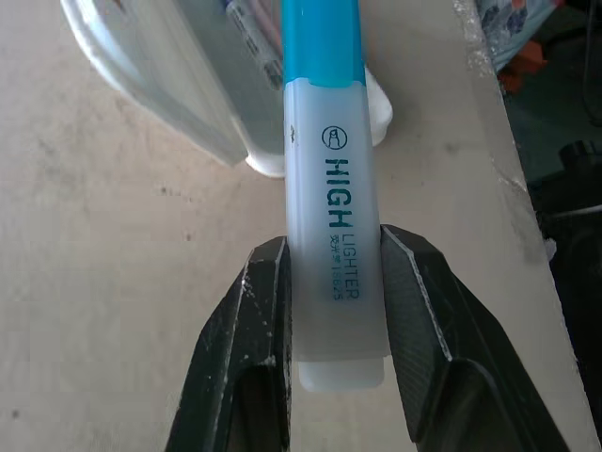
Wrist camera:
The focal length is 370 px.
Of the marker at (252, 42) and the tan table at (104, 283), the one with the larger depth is the marker.
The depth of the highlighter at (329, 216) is 0.097 m.
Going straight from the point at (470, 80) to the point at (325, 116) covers 0.189 m.
